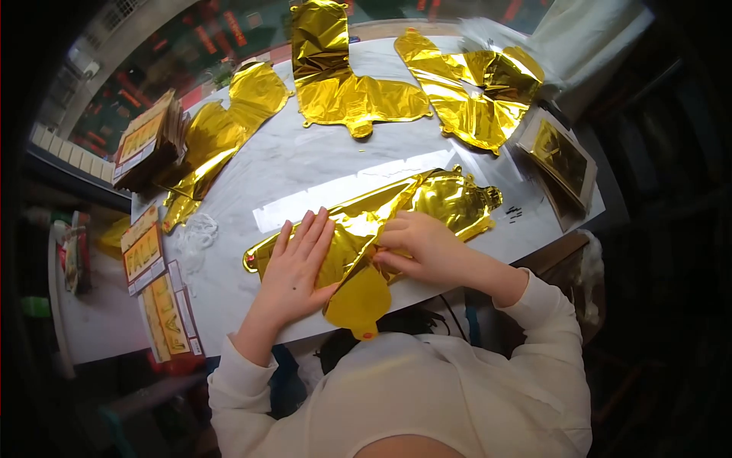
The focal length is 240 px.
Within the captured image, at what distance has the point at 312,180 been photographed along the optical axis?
37.8 cm

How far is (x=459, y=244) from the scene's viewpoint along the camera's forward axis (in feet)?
0.931

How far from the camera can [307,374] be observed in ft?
1.629

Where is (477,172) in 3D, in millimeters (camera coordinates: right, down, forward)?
(186, -127, 381)

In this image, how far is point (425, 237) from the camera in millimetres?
272

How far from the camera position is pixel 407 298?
352 millimetres

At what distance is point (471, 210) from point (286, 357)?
765 mm

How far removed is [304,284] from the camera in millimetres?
322

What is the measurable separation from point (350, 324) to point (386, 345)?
113 millimetres

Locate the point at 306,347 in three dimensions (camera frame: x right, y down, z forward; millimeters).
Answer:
(-165, 251, 515)

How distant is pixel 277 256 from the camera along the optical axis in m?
0.338

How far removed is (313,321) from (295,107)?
0.397 metres

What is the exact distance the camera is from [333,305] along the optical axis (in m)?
0.333

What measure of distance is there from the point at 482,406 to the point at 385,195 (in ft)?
1.084

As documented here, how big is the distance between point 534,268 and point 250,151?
35.08 inches

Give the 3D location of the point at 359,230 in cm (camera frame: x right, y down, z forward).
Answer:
(-2.3, -2.0, 36.0)

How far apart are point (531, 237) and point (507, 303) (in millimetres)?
173

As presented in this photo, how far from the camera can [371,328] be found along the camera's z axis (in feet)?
1.172
